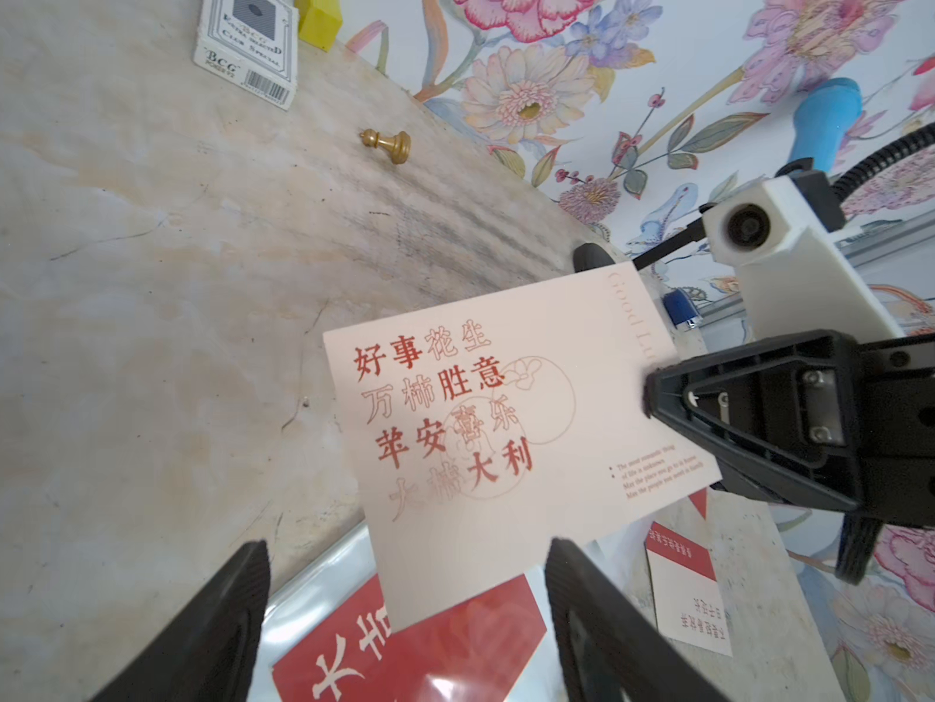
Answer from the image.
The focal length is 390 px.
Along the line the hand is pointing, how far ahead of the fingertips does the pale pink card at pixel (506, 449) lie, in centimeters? 4.2 centimeters.
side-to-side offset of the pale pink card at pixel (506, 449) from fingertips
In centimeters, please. Right by 3.3 centimeters.
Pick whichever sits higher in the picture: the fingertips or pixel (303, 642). The fingertips.
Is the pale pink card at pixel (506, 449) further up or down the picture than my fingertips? Up.
